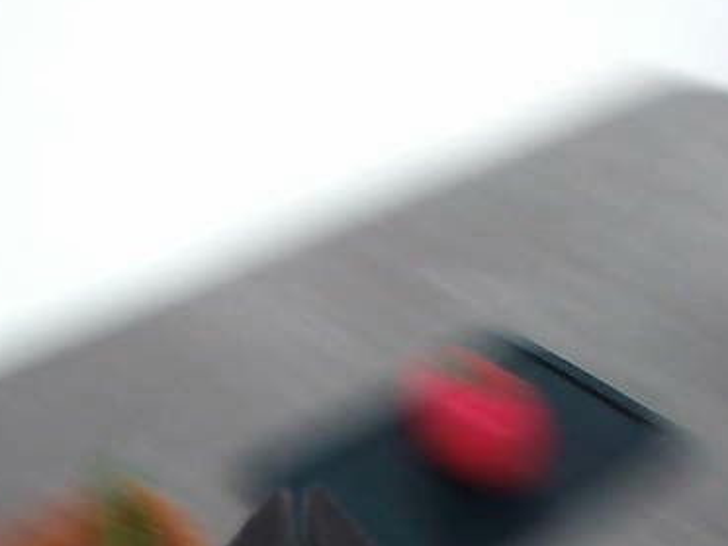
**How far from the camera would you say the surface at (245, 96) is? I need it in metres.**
roughly 0.815 metres

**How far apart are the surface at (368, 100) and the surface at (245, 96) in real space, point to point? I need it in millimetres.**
roughly 145 millimetres

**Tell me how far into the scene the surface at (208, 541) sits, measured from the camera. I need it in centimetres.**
roughly 55.3 centimetres

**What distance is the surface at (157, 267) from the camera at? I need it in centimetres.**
roughly 82.6 centimetres

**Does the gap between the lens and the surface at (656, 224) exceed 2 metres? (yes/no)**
no

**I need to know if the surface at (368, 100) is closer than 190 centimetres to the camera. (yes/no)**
yes

